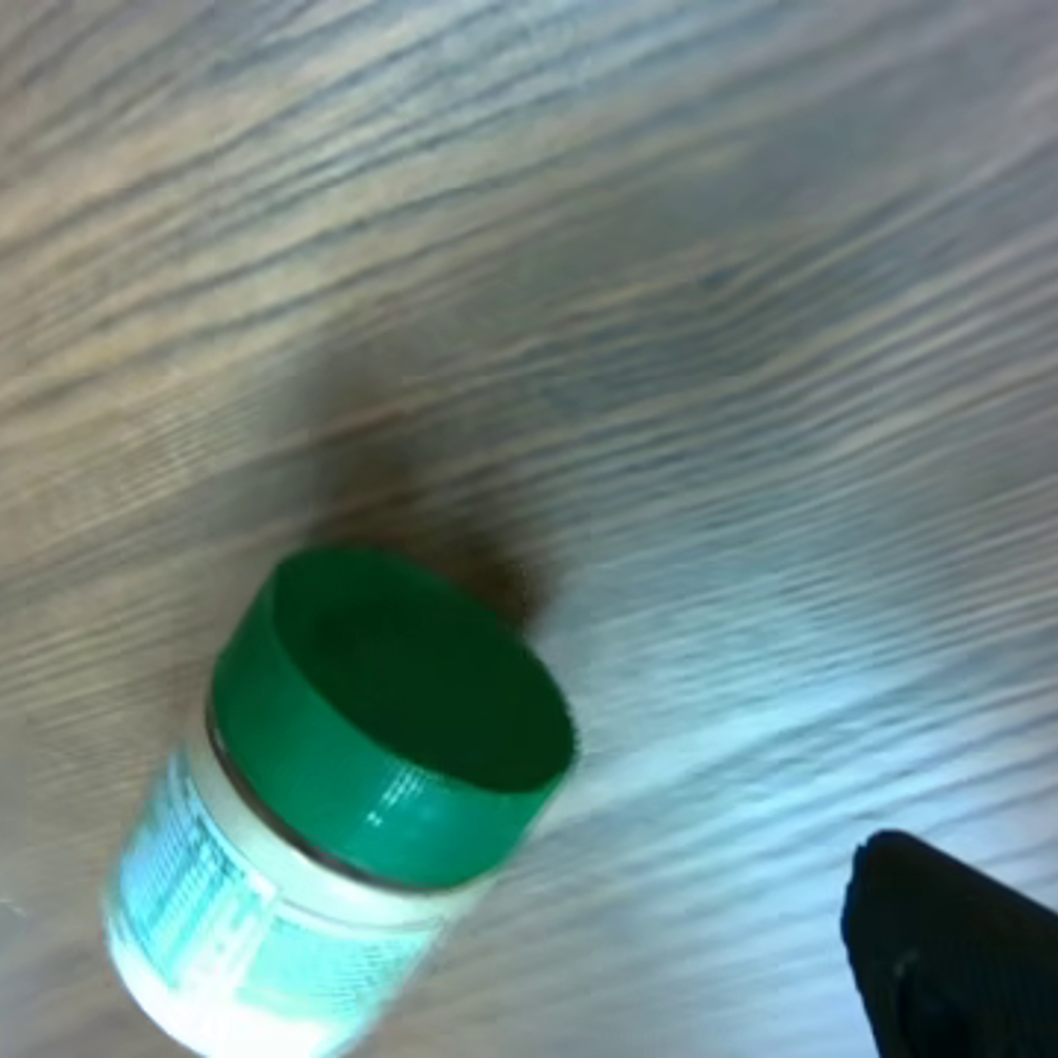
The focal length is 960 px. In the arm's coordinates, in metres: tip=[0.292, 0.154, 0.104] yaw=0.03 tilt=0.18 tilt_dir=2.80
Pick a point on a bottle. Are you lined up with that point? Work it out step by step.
Bottle: pixel (365, 768)
Going straight down, the gripper lands at: (487, 502)
Offset right in the picture ≈ -0.012 m
Offset up in the picture ≈ -0.019 m
Picture right, in the arm's axes = (cos(yaw), sin(yaw)) = (cos(0.03), sin(0.03)) = (1.000, 0.030)
Picture up, in the arm's axes = (-sin(yaw), cos(yaw)) = (-0.030, 1.000)
Move = offset right × picture right + offset up × picture up = -0.012 × (1.000, 0.030) + (-0.019) × (-0.030, 1.000) = (-0.011, -0.019) m
Target = tip + move = (0.292, 0.154) + (-0.011, -0.019) = (0.281, 0.135) m
Length of the move = √((-0.011)² + (-0.019)²) = 0.022 m
Lined up (within 0.02 m)? 0.022 ≥ 0.02, so no
